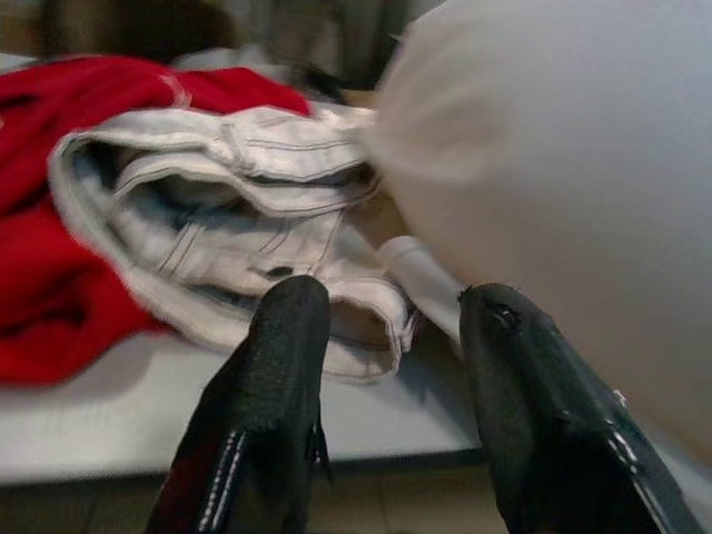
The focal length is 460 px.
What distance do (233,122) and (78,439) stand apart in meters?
0.20

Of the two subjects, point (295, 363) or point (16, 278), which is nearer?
point (295, 363)

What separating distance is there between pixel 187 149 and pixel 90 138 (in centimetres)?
4.8

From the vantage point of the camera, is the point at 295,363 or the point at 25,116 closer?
the point at 295,363

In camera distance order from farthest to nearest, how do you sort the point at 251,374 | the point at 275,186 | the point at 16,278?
the point at 275,186 > the point at 16,278 > the point at 251,374

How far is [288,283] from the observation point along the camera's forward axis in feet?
0.31

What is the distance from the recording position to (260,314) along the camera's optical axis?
0.270 feet

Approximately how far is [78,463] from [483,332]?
0.18m

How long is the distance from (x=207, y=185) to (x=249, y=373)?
8.90 inches

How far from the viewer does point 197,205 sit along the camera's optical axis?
27.7 centimetres

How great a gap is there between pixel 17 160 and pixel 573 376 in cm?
27.8

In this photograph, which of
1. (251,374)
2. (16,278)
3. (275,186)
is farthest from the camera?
(275,186)

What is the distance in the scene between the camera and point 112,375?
0.702ft

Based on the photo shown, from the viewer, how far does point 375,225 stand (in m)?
0.32

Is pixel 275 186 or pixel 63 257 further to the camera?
pixel 275 186

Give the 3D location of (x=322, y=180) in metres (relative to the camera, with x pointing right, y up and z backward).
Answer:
(-0.026, 0.059, -0.311)

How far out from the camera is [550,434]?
2.45 inches

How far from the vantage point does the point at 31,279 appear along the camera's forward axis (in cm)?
19.4

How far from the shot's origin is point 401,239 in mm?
257

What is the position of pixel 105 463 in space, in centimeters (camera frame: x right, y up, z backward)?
(-10.4, -8.0, -18.3)

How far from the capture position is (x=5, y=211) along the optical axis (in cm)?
23.0

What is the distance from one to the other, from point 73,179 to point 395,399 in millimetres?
197

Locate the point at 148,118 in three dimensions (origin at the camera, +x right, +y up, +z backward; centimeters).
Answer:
(-11.7, 8.2, -25.0)
